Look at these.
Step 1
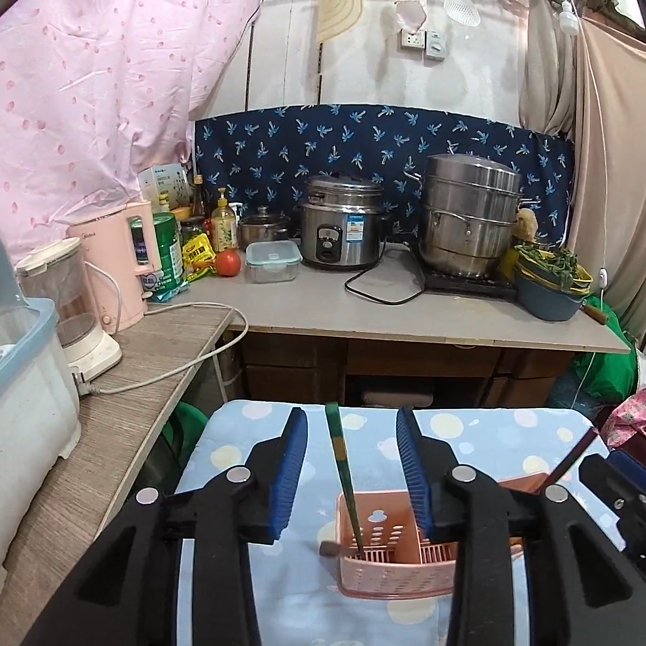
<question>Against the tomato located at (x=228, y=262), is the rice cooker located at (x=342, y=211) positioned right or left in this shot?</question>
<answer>right</answer>
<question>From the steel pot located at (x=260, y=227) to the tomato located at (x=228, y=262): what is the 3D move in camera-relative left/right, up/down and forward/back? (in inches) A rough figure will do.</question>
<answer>2 inches to the left, 6 inches down, 6 inches back</answer>
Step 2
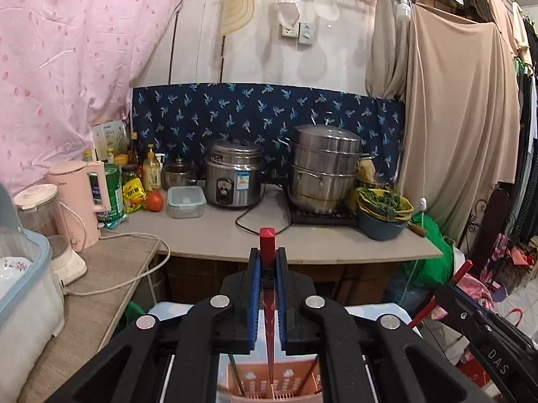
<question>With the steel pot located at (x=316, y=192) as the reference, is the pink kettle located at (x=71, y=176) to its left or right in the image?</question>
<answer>left</answer>
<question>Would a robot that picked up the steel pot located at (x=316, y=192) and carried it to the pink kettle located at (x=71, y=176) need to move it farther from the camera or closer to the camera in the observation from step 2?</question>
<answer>closer</answer>
